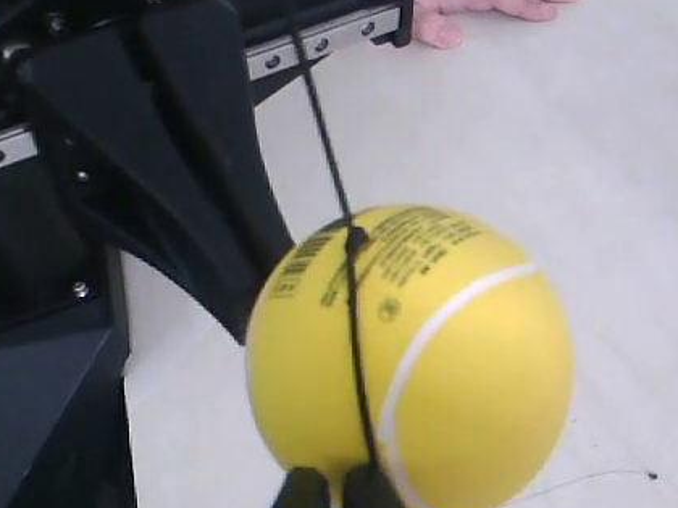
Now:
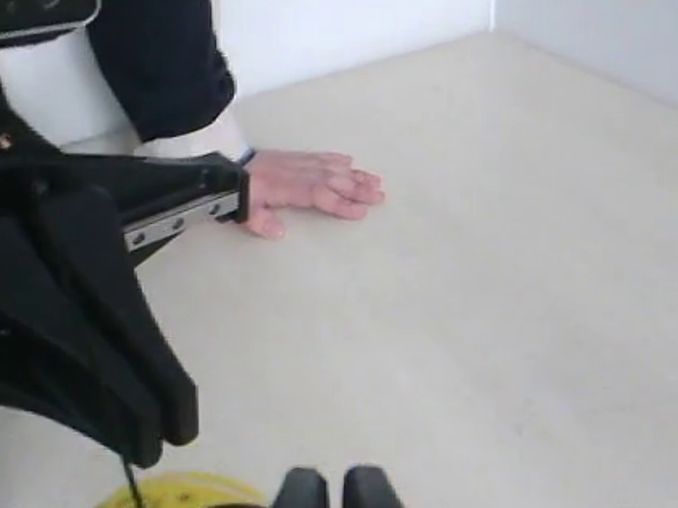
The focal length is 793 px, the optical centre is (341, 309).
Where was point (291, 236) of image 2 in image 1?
[469, 44]
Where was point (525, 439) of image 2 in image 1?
out of view
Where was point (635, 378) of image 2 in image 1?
out of view
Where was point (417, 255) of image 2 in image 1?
[618, 59]
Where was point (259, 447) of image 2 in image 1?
hidden
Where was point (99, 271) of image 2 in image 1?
moved
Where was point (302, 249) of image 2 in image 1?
[482, 57]
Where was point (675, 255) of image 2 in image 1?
out of view
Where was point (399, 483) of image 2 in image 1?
[594, 308]
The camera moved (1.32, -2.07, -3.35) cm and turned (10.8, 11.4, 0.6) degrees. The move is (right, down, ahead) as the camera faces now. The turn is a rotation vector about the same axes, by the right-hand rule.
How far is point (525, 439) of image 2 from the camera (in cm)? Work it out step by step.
In image 1: out of view, so can't triangulate
Estimated depth ≈ 44.3 cm
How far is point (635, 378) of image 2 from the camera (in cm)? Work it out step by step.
In image 1: out of view, so can't triangulate
Estimated depth ≈ 47.7 cm
